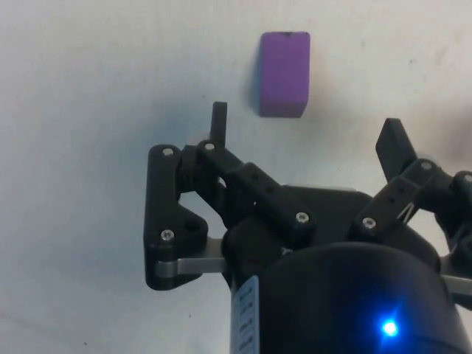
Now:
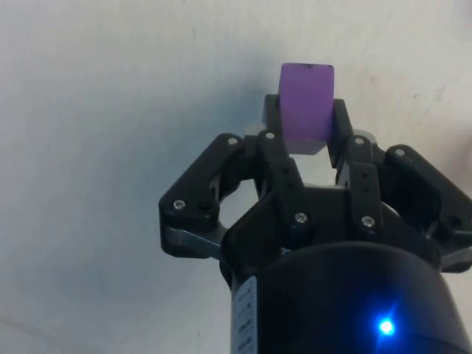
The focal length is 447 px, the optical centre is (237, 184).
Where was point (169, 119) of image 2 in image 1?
[138, 99]
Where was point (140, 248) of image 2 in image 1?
[122, 235]
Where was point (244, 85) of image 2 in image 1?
[218, 57]
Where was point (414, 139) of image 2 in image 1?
[412, 109]
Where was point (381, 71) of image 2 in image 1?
[373, 35]
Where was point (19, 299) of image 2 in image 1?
[4, 291]
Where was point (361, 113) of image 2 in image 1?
[351, 83]
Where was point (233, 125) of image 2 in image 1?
[209, 102]
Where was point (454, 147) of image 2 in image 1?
[457, 116]
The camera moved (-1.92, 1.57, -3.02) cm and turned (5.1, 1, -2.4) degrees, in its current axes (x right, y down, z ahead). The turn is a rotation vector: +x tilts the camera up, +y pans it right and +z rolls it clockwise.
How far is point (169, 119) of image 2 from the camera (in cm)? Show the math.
In image 1: (138, 99)
Lens distortion: small
Without the rotation = (138, 99) rotated by (-5.1, -1, 2.4) degrees = (134, 135)
Disparity in x = 134 - 169 = -35 px
Pixels from centre = 134 - 237 = -103 px
Depth = (focal length * move right - pixels from centre * move ahead) / disparity = (447 * (-1.92) - (-103) * (-3.02)) / (-35) = (-858.24 - 311.06) / (-35) = -1169.3 / (-35) = 33.4 cm
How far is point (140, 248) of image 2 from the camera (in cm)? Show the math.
In image 1: (122, 235)
Lens distortion: small
Without the rotation = (122, 235) rotated by (-5.1, -1, 2.4) degrees = (109, 271)
Disparity in x = 109 - 140 = -31 px
Pixels from centre = 109 - 237 = -128 px
Depth = (focal length * move right - pixels from centre * move ahead) / disparity = (447 * (-1.92) - (-128) * (-3.02)) / (-31) = (-858.24 - 386.56) / (-31) = -1244.8 / (-31) = 40.2 cm
